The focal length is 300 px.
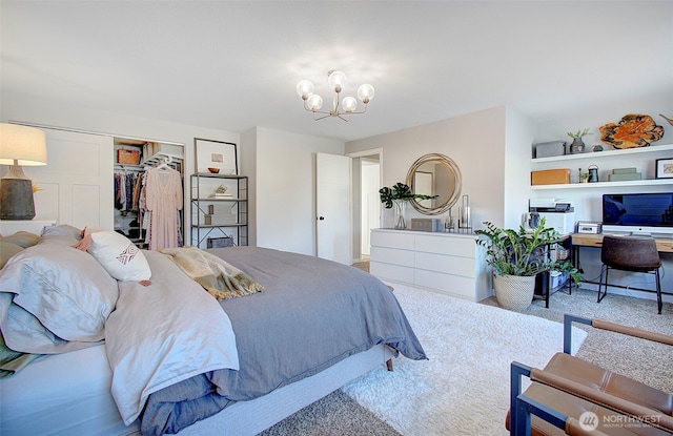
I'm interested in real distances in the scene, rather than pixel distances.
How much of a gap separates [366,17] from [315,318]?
6.05ft

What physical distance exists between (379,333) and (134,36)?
259cm

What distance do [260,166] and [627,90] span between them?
14.7ft

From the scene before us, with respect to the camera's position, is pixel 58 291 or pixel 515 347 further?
pixel 515 347

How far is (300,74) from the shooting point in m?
2.69

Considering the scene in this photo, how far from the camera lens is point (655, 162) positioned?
3443 mm

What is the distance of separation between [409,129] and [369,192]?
2507 millimetres

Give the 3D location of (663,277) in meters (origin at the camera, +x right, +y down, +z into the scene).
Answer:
(3.77, 0.69, 3.47)

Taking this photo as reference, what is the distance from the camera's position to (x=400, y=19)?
192 cm

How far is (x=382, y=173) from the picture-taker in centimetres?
500

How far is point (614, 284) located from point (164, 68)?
5.55 meters

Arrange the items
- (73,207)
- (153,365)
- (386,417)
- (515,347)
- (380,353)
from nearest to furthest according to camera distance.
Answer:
(153,365)
(386,417)
(380,353)
(515,347)
(73,207)

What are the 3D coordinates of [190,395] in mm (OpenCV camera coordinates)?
(-525, 640, 1084)

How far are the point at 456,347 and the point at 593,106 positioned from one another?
3.47 m

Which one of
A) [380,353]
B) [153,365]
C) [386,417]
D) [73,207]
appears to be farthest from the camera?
[73,207]

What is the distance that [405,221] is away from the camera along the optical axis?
188 inches

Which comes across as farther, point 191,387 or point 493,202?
point 493,202

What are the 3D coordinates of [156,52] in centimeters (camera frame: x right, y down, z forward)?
(-139, -128, 231)

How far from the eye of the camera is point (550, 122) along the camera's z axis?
4.17 meters

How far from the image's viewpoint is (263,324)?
53.0 inches

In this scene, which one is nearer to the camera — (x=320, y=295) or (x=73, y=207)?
(x=320, y=295)

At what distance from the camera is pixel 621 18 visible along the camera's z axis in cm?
194

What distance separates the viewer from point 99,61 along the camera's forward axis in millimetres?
2463
